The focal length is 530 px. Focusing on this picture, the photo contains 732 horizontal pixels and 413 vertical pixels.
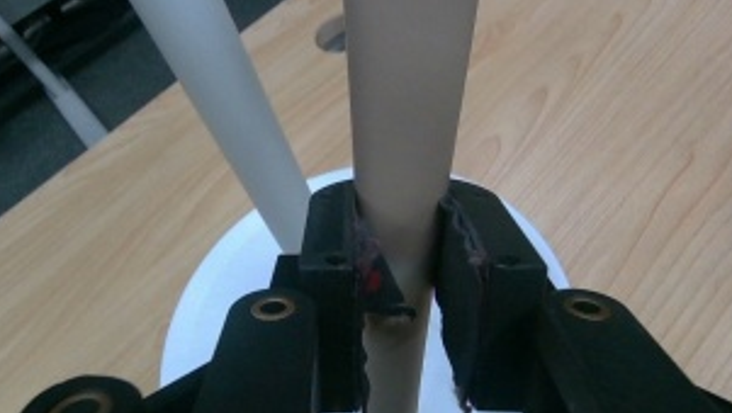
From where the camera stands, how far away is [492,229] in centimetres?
8.7

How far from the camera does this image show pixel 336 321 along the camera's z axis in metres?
0.078

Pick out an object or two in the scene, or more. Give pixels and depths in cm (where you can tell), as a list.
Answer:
- handle (407, 100): 7.8 cm
- pole (200, 52)

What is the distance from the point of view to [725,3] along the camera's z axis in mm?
348

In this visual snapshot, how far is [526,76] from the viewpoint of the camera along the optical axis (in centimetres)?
35.2

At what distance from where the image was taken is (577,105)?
0.327m

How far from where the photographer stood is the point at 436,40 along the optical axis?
0.072 metres

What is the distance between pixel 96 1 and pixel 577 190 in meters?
1.959

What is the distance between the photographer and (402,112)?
79 mm

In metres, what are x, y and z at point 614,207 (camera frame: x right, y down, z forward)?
(0.131, 0.001, 0.282)

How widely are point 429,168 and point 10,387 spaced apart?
1.078 ft

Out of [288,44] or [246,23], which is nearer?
[288,44]

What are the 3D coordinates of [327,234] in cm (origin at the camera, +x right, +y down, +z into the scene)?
(-0.6, 0.5, 8.5)

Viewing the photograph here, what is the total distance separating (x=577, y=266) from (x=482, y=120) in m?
0.115

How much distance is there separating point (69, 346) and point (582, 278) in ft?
0.963

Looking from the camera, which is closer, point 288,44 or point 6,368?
point 6,368

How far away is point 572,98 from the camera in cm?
33.2

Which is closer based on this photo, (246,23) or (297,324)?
(297,324)
